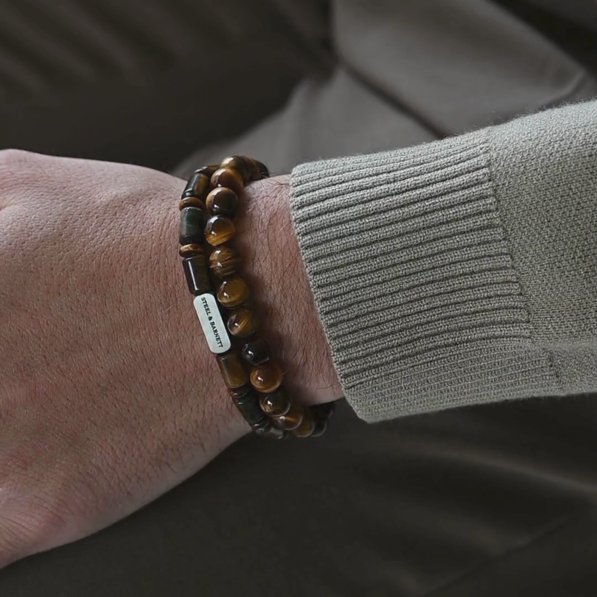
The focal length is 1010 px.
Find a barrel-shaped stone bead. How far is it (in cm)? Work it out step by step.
Location: (249, 407)
Edge pixels: (241, 386), (258, 423)
Apparent size = sqrt((258 - 241)^2 + (423 - 386)^2) = 41 px
Physical size ≈ 1.1 cm
Distance = focal length * physical size / apparent size = 1010 * 1.1 / 41 = 27.1 cm
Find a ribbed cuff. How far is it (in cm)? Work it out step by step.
Location: (415, 279)
Edge pixels: (365, 155), (467, 403)
Apparent size = sqrt((467 - 365)^2 + (403 - 155)^2) = 268 px
Physical size ≈ 7.0 cm
Distance = focal length * physical size / apparent size = 1010 * 7.0 / 268 = 26.4 cm
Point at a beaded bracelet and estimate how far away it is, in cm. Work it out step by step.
Location: (233, 299)
Edge pixels: (197, 170), (276, 437)
Apparent size = sqrt((276 - 197)^2 + (437 - 170)^2) = 278 px
Physical size ≈ 7.4 cm
Distance = focal length * physical size / apparent size = 1010 * 7.4 / 278 = 26.9 cm
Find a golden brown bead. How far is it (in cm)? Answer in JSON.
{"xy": [232, 369], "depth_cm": 26.6}
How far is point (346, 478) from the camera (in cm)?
29.7
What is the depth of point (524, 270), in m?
0.254
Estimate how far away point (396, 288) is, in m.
0.261
